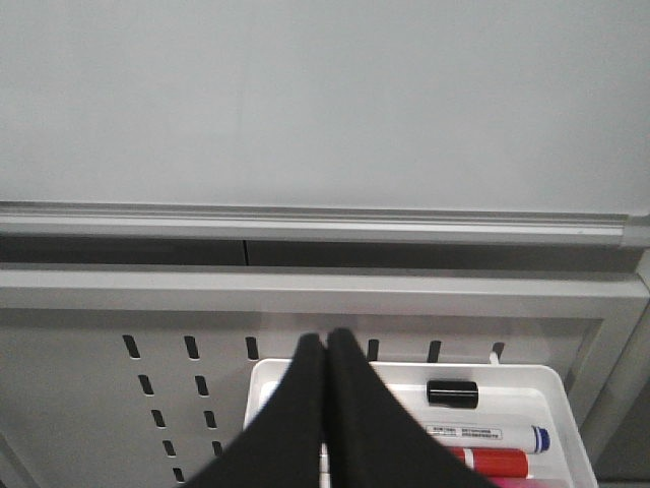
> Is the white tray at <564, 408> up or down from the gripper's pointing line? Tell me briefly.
Move the gripper down.
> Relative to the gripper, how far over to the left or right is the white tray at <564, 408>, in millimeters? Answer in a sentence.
The side offset from the fingertips to the white tray at <564, 408> works out to 148 millimeters right.
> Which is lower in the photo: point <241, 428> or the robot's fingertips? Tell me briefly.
Point <241, 428> is lower in the photo.
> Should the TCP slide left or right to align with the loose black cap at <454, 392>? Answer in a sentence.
Aligning the TCP with the loose black cap at <454, 392> requires a shift to the right.
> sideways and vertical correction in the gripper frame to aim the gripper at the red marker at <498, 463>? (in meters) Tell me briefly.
Go 0.10 meters right and 0.15 meters down.
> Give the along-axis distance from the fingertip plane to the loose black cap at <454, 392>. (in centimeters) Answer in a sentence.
Along the tool axis, the loose black cap at <454, 392> sits beyond the tool tip by 17 centimeters.
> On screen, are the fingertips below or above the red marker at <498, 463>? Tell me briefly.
In the image, the fingertips are above the red marker at <498, 463>.
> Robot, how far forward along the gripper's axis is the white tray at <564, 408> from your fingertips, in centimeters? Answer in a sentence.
Only counting the approach direction, the white tray at <564, 408> is forward of the fingertip plane by 15 centimeters.
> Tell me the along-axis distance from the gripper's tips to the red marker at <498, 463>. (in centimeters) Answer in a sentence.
The gripper's remaining advance to be level with the red marker at <498, 463> is 12 centimeters.
